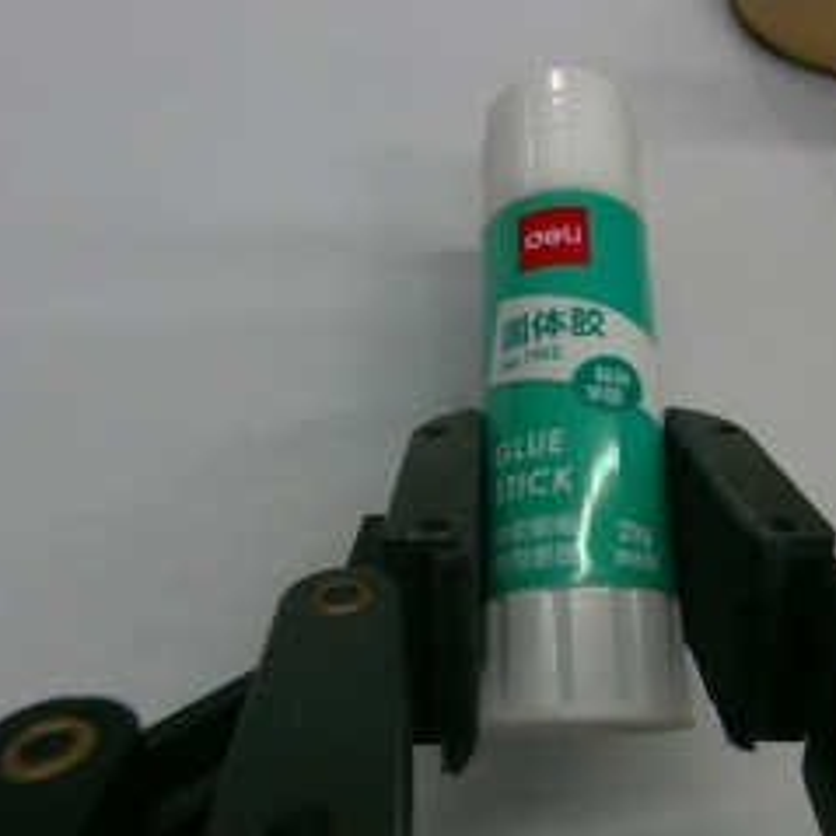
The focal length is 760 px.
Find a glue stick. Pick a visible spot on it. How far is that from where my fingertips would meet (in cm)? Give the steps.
Where the fingertips would meet: pixel (575, 470), depth ≈ 11.4 cm
Glue stick: pixel (585, 645), depth ≈ 7.6 cm
Ahead = object depth - fingertip depth = 7.6 - 11.4 = -3.8 cm
Right of the fingertips ≈ -0.2 cm
Down from the fingertips ≈ 1.5 cm
Straight-line distance = sqrt(ahead^2 + right^2 + down^2) = sqrt((-3.8)^2 + (-0.2)^2 + 1.5^2) = 4.1 cm
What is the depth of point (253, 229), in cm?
14.0
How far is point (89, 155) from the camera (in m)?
0.14
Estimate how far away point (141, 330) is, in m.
0.12
